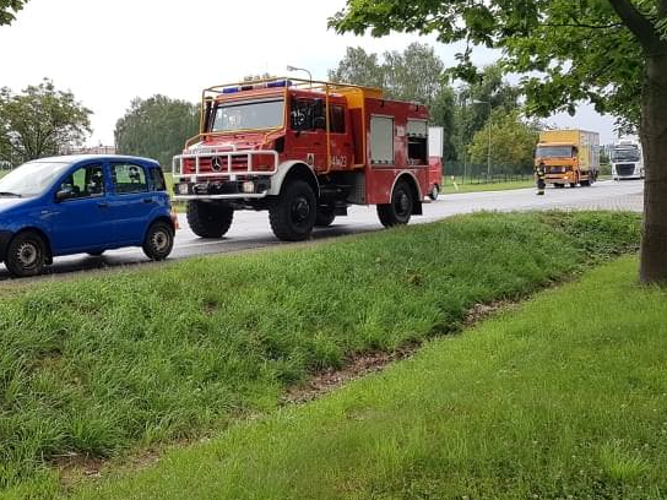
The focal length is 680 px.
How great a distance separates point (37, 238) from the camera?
8829mm

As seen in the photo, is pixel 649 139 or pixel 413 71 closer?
pixel 649 139

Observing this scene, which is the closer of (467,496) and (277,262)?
(467,496)

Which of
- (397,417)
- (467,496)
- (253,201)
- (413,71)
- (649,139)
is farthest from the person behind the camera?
(413,71)

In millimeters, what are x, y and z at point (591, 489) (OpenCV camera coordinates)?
(1324, 1240, 3751)

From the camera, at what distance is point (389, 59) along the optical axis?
72739 mm

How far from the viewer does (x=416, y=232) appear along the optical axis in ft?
44.8

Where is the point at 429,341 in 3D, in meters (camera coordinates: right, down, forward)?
(1.15, 1.11, 8.53)

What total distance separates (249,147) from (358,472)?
965cm

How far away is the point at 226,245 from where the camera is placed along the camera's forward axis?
43.5 ft

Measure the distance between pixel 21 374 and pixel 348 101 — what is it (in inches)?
426

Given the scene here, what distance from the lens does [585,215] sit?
19160mm

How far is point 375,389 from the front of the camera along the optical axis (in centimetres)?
605

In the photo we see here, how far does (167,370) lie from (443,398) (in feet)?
8.11

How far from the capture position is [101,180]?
981cm

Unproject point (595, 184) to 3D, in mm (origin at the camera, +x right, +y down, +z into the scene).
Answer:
(19611, -5022, 53903)

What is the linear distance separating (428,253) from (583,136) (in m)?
40.5

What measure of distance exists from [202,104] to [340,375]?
8.80m

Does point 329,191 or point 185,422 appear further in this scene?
point 329,191

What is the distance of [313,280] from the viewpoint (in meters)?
9.21

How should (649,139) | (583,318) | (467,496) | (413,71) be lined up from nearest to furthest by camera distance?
(467,496), (583,318), (649,139), (413,71)

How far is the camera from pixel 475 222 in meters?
15.8

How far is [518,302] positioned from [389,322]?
2996 millimetres
